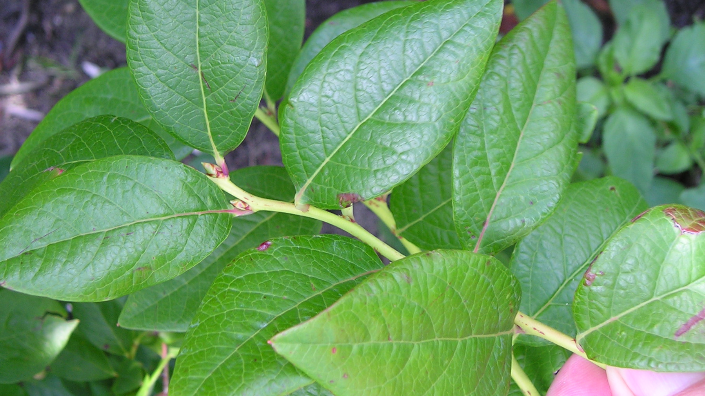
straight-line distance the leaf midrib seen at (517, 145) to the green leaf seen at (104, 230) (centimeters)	9.0
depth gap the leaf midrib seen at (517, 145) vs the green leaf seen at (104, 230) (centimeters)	2.2
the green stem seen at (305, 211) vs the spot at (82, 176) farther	green stem seen at (305, 211)
